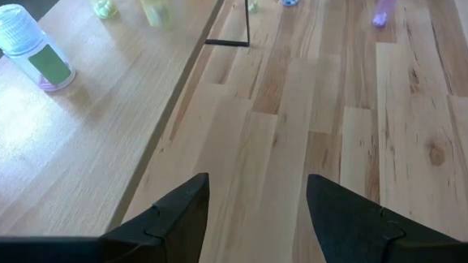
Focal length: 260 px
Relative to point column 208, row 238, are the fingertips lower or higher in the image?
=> The fingertips are higher in the image.
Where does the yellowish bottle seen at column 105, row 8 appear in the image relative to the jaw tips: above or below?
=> In the image, the yellowish bottle seen at column 105, row 8 is above the jaw tips.
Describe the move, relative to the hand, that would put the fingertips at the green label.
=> Approximately 163 millimetres to the left, 44 millimetres up and 119 millimetres forward.
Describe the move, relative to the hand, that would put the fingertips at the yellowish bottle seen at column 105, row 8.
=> Approximately 154 millimetres to the left, 93 millimetres up and 211 millimetres forward.
